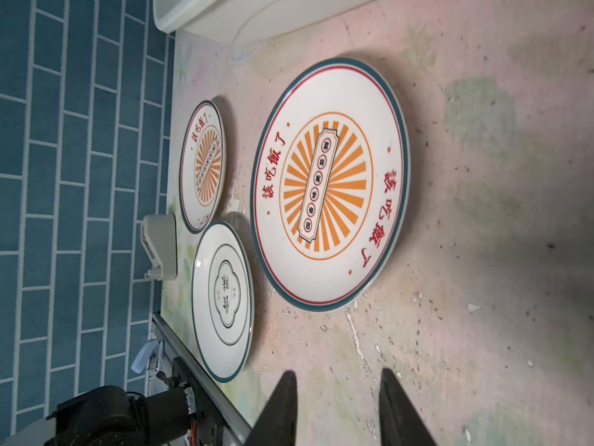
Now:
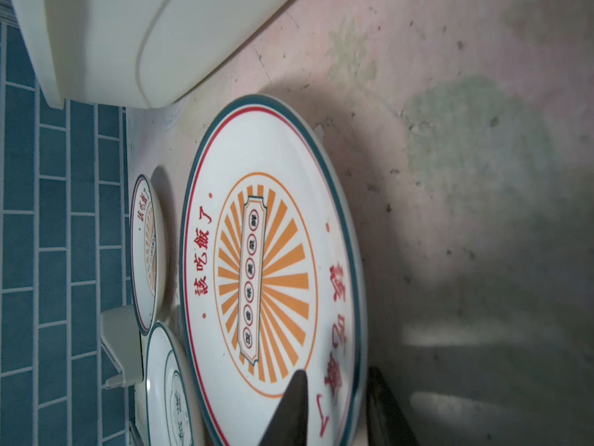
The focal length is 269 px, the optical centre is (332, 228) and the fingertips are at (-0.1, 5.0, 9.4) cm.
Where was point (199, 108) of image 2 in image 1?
[277, 53]
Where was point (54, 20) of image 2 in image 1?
out of view
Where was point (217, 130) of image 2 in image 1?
[307, 77]
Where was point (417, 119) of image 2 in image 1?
[454, 94]
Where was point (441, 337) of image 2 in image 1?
[443, 212]
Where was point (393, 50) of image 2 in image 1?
[448, 51]
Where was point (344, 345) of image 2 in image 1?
[389, 214]
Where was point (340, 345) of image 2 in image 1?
[385, 215]
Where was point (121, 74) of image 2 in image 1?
[237, 17]
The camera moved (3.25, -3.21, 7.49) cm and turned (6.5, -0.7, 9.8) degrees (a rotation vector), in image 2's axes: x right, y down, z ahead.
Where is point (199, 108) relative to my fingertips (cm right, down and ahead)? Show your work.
Same point in image 1: (277, 53)
Lens distortion: small
Corrected for the turn = (277, 53) rotated by (-6.5, 0.7, -9.8) degrees = (259, 104)
Shift in x = 259 − 199 = 60 px
Pixels from centre = 259 − 332 = -73 px
Depth = (focal length × move right − pixels from centre × move ahead) ÷ shift = (269 × 3.25 − (-73) × 7.49) ÷ 60 = (874.25 − (-546.77)) ÷ 60 = 1421.02 ÷ 60 = 23.7 cm
Right of the camera ≈ -11.8 cm
Down from the camera ≈ -9.9 cm
From the fingertips = (right, down, depth) − fingertips = (-11.8, -9.9, 23.7) − (-0.1, 5.0, 9.4) = (-11.7, -14.9, 14.3) cm
Between the fingers? no
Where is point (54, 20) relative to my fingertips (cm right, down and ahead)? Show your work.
Same point in image 1: out of view, so can't triangulate
Depth by eye ≈ 11.7 cm
Right of the camera ≈ -12.1 cm
Down from the camera ≈ -8.5 cm
From the fingertips = (right, down, depth) − fingertips = (-12.1, -8.5, 11.7) − (-0.1, 5.0, 9.4) = (-12.0, -13.5, 2.3) cm
Between the fingers? no
